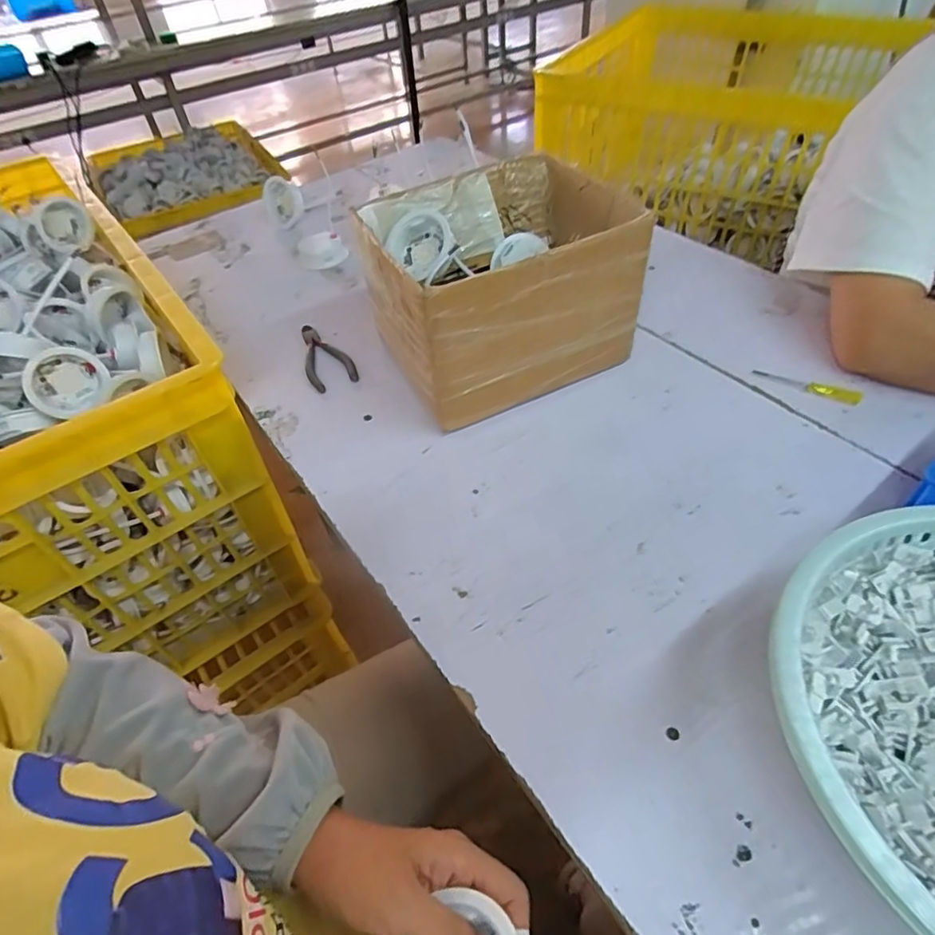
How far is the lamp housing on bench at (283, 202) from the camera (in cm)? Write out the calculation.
Opposite edges: (282, 177), (283, 229)
True span across the line of sight: about 8.0 cm
Span in pixels = sqrt((283 - 282)^2 + (229 - 177)^2) = 52 px
Focal length: about 560 px
Depth = focal length * true span / span in pixels = 560 * 8.0 / 52 = 86.2 cm
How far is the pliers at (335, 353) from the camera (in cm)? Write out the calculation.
Opposite edges: (302, 327), (325, 393)
True span across the line of sight: about 8.0 cm
Span in pixels = sqrt((325 - 302)^2 + (393 - 327)^2) = 70 px
Depth = focal length * true span / span in pixels = 560 * 8.0 / 70 = 64.0 cm
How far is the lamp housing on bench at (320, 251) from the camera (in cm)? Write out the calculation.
Opposite edges: (297, 251), (348, 251)
True span across the line of sight: about 7.3 cm
Span in pixels = 348 - 297 = 51 px
Depth = focal length * true span / span in pixels = 560 * 7.3 / 51 = 80.2 cm
